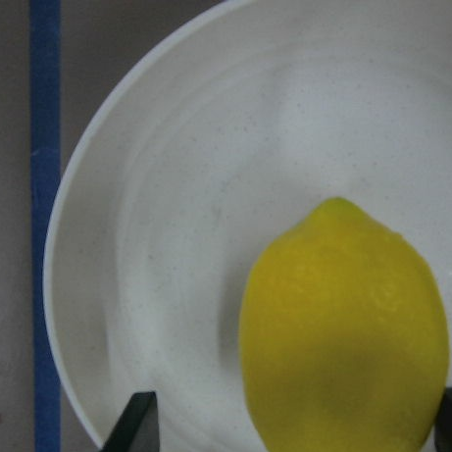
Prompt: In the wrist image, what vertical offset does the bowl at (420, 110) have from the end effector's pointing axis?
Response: Looks like 10.1cm up.

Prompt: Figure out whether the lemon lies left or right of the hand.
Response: Right!

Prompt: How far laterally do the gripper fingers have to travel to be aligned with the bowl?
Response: I'd say 4.5cm right.

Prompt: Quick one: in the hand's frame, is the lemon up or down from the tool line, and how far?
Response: The lemon is 3.4cm up.

